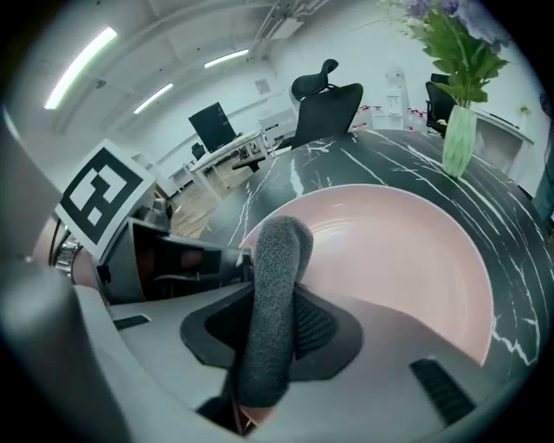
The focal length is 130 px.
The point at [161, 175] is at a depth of 375 cm.
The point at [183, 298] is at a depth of 6 cm.
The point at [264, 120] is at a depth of 110 cm.
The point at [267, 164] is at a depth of 41 cm.
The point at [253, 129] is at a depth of 400 cm.
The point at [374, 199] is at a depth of 14 cm.
